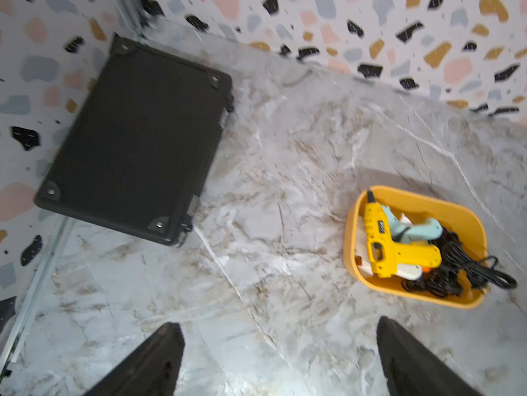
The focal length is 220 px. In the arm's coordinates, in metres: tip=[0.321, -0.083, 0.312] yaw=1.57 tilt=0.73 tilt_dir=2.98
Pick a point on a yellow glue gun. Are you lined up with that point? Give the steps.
Yellow glue gun: at (388, 253)
Going straight down, the gripper lands at: (254, 282)
Error right in the picture ~ 0.200 m
Error up in the picture ~ 0.044 m
Picture right, in the arm's axes = (cos(yaw), sin(yaw)) = (cos(1.57), sin(1.57)) = (0.001, 1.000)
Picture up, in the arm's axes = (-sin(yaw), cos(yaw)) = (-1.000, 0.001)
Move = error right * picture right + error up * picture up = 0.200 * (0.001, 1.000) + 0.044 * (-1.000, 0.001) = (-0.044, 0.200) m
Target = tip + move = (0.321, -0.083) + (-0.044, 0.200) = (0.277, 0.117) m
Length of the move = sqrt((-0.044)**2 + 0.200**2) = 0.205 m
Lined up (within 0.02 m)? 0.205 >= 0.02, so no
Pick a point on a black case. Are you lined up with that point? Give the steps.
Black case: at (126, 175)
Going straight down, the gripper lands at: (254, 282)
Error right in the picture ~ -0.200 m
Error up in the picture ~ 0.152 m
Picture right, in the arm's axes = (cos(yaw), sin(yaw)) = (cos(1.57), sin(1.57)) = (0.001, 1.000)
Picture up, in the arm's axes = (-sin(yaw), cos(yaw)) = (-1.000, 0.001)
Move = error right * picture right + error up * picture up = -0.200 * (0.001, 1.000) + 0.152 * (-1.000, 0.001) = (-0.152, -0.200) m
Target = tip + move = (0.321, -0.083) + (-0.152, -0.200) = (0.169, -0.283) m
Length of the move = sqrt((-0.152)**2 + (-0.200)**2) = 0.251 m
Lined up (within 0.02 m)? 0.251 >= 0.02, so no
